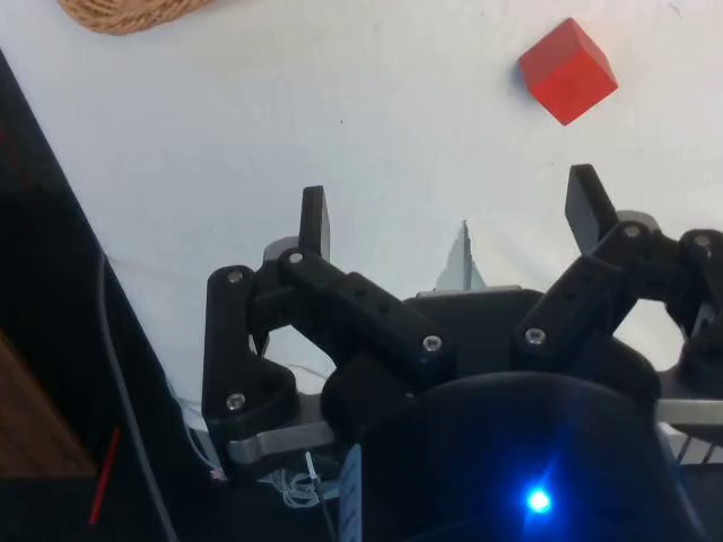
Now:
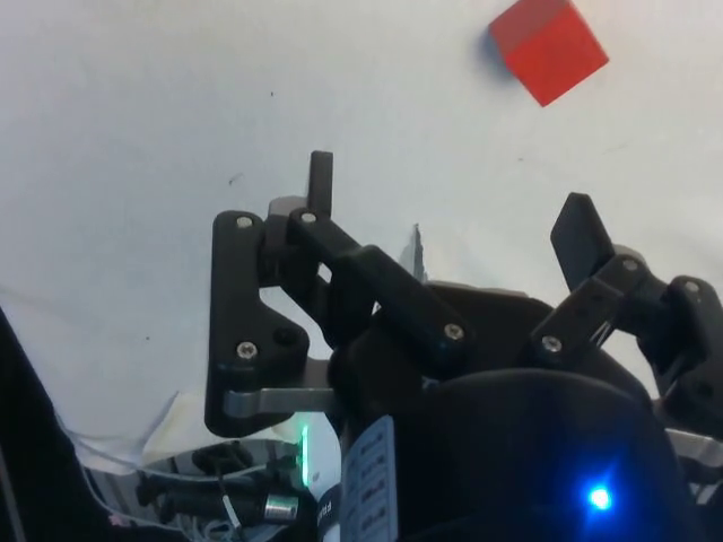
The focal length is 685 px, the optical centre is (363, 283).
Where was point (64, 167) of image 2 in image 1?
[179, 185]
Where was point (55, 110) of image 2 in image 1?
[173, 142]
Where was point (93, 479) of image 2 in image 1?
[197, 438]
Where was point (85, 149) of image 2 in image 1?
[195, 171]
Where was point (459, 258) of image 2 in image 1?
[502, 247]
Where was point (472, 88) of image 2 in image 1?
[507, 109]
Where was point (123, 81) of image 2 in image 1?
[225, 118]
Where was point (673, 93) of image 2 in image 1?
[682, 104]
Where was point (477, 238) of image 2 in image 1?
[517, 230]
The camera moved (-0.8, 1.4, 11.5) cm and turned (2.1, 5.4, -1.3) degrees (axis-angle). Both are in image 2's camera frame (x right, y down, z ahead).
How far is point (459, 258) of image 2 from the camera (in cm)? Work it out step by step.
Same point in image 1: (502, 247)
Lens distortion: small
Without the rotation = (502, 247) rotated by (-2.1, -5.4, 1.3) degrees = (436, 275)
Parallax in x = 436 - 459 = -23 px
Pixels from centre = 436 - 363 = 73 px
Depth = (focal length * move right - pixels from centre * move ahead) / parallax = (685 * (-0.8) - 73 * 11.5) / (-23) = (-548 - 839.5) / (-23) = -1387.5 / (-23) = 60.3 cm
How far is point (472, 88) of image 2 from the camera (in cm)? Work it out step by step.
Same point in image 1: (507, 109)
Lens distortion: small
Without the rotation = (507, 109) rotated by (-2.1, -5.4, 1.3) degrees = (443, 140)
Parallax in y = 140 - 88 = 52 px
Pixels from centre = 140 - 283 = -143 px
Depth = (focal length * move down - pixels from centre * move ahead) / parallax = (685 * 1.4 - (-143) * 11.5) / 52 = (959 - (-1644.5)) / 52 = 2603.5 / 52 = 50.1 cm
